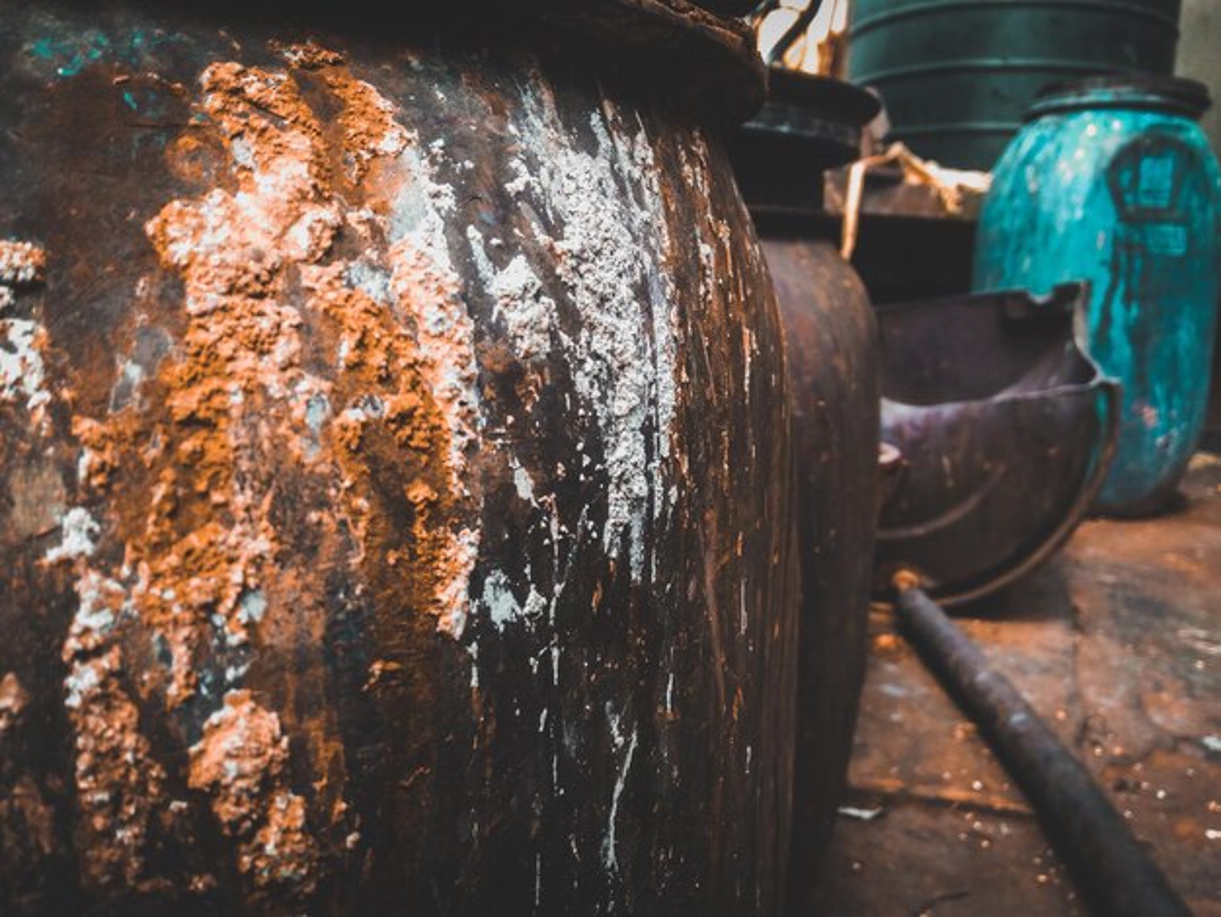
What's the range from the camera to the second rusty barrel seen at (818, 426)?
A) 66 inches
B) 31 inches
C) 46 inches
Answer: C) 46 inches
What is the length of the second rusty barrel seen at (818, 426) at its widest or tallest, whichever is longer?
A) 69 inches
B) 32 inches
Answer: B) 32 inches
